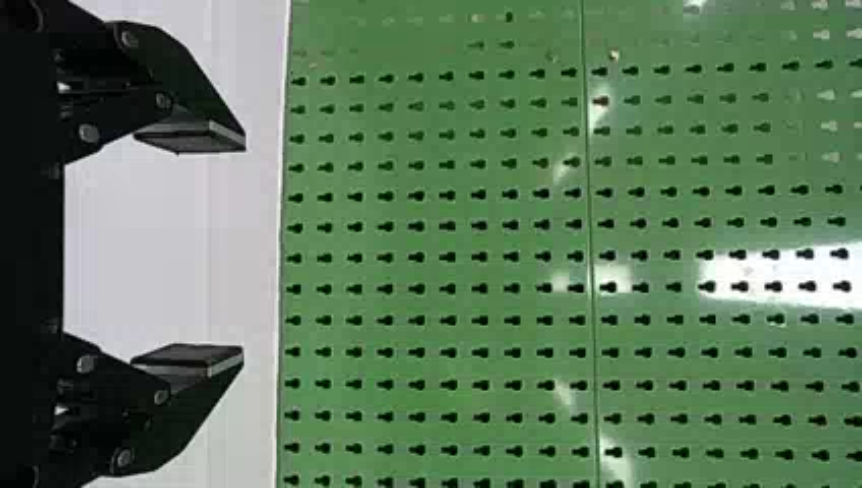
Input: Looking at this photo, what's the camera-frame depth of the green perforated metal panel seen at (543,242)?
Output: 27.3 in
